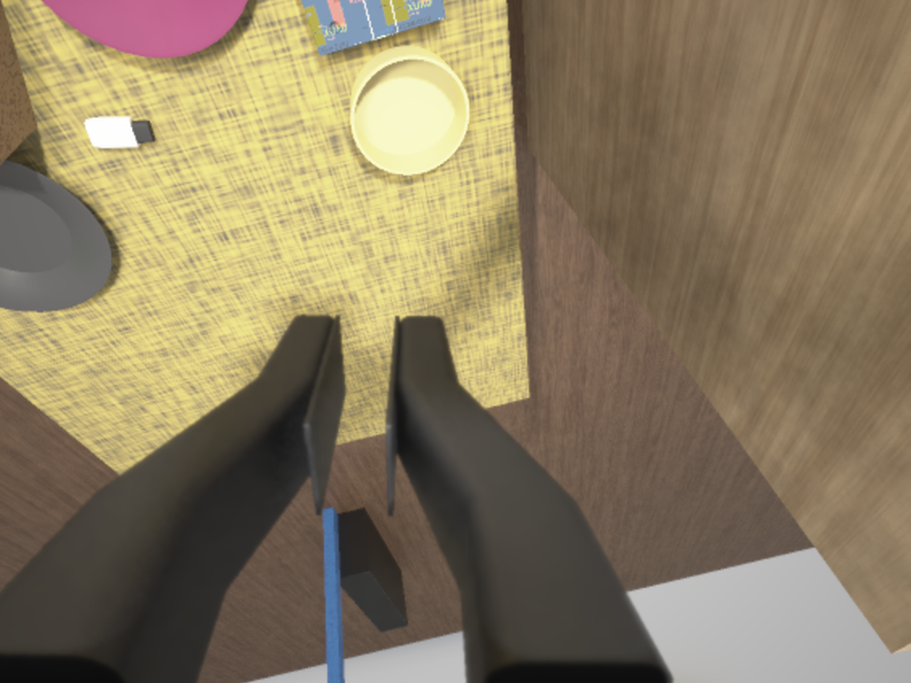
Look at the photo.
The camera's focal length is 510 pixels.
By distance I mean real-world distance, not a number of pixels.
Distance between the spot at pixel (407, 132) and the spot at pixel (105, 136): 226 mm
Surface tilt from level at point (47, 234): 0 deg
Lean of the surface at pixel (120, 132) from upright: 89 deg
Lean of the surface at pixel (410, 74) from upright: 90 deg
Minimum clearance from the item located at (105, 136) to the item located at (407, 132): 149 mm
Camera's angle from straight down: 48 deg
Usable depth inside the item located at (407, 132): 27 mm
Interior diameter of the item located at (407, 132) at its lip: 85 mm
